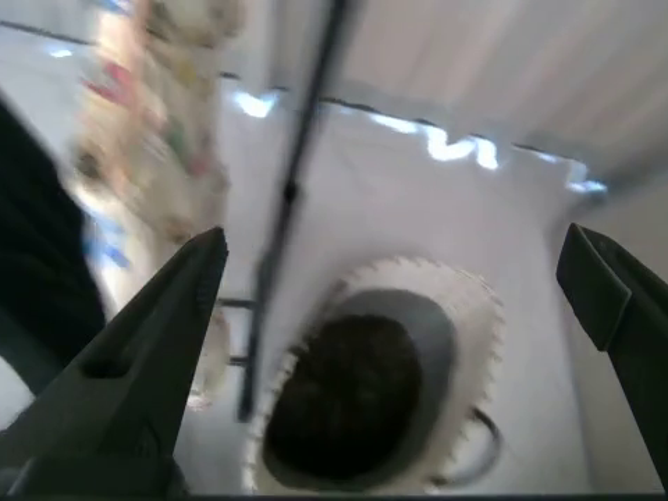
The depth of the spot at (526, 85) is 124.7 cm.
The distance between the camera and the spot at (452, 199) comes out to 142.0 cm.
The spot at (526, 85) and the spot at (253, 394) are 110.6 cm apart.
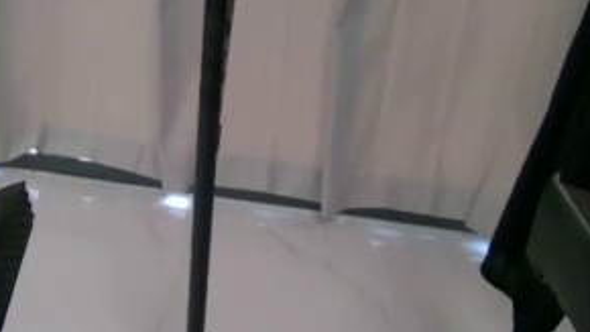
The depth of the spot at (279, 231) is 159.9 cm.
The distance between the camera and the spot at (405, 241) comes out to 163.1 cm.
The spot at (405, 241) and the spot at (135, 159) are 71.2 cm apart.
